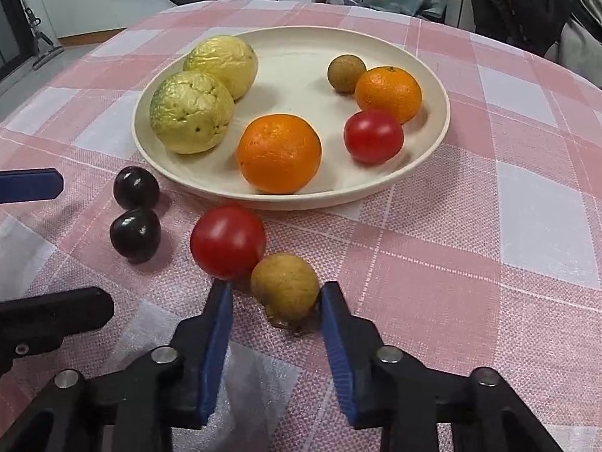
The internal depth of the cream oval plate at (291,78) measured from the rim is 2.4 cm.
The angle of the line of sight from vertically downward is 36°.
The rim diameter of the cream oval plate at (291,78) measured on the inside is 18.5 cm.
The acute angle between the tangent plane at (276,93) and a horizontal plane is 2°.
